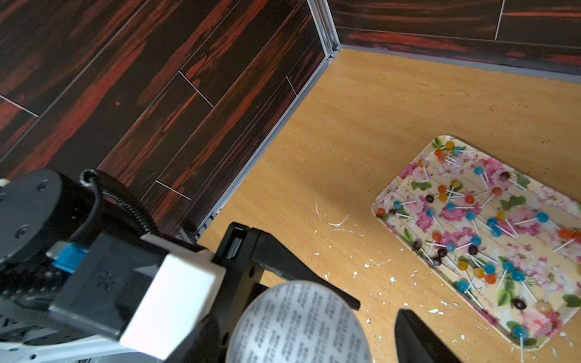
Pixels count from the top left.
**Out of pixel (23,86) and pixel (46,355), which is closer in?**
pixel (46,355)

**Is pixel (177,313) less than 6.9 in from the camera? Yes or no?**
yes

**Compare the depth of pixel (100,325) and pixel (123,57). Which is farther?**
pixel (123,57)

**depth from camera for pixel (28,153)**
17.9 in

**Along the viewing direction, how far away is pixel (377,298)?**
16.1 in

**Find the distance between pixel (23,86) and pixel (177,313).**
21.8 in

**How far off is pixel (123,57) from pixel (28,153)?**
9.1 in

